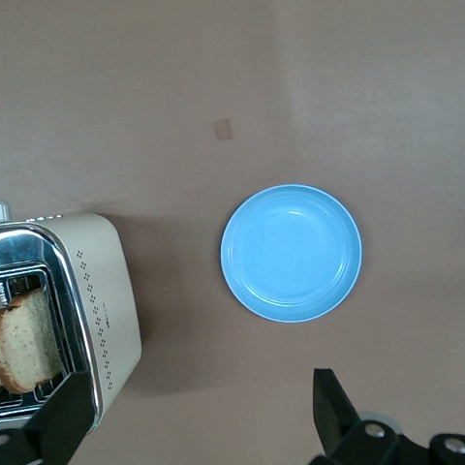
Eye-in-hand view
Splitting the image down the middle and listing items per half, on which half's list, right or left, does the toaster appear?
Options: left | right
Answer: left
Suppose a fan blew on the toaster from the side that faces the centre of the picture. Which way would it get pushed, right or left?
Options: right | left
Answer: left
